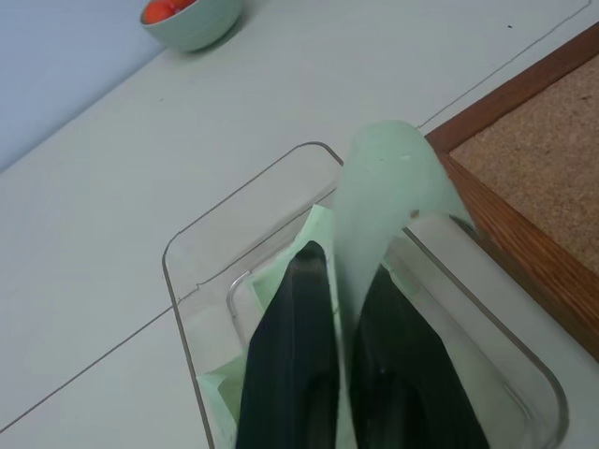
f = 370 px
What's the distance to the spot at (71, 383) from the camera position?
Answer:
about 24.0 centimeters
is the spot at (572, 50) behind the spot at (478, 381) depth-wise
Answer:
yes
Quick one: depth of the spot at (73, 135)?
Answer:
about 48.2 centimeters
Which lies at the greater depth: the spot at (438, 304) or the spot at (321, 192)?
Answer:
the spot at (321, 192)
